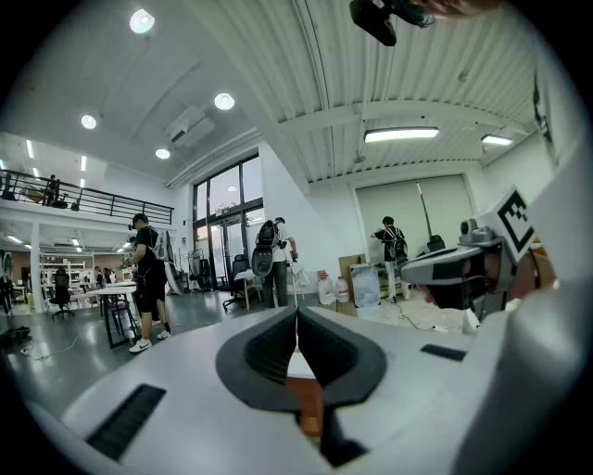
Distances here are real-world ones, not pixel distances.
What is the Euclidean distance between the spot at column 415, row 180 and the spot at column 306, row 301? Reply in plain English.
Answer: roughly 4.21 metres
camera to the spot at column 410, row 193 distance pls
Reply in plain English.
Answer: Looks like 3.00 metres.
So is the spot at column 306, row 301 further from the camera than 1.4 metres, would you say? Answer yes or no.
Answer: yes
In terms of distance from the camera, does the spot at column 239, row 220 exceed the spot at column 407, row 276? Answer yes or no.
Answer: yes
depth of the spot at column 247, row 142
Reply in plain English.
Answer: Somewhere near 4.15 metres.
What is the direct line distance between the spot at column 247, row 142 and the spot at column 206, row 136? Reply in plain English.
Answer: Close to 1.68 metres.
